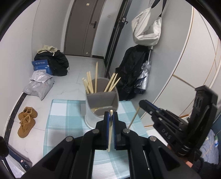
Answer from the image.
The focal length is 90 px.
Distance (the spot at pixel (122, 35), the black bag @ (56, 63)) ... 102.4 centimeters
the dark coat @ (131, 71) range from camera ... 52.8 centimeters
proximity winner the grey door @ (81, 27) vs the black bag @ (56, 63) ... the black bag
the spot at pixel (56, 53) or the blue-and-white checked tablecloth @ (62, 112) in front ... the blue-and-white checked tablecloth @ (62, 112)
deeper object, the spot at pixel (122, 35) vs the spot at pixel (85, 30) ... the spot at pixel (85, 30)
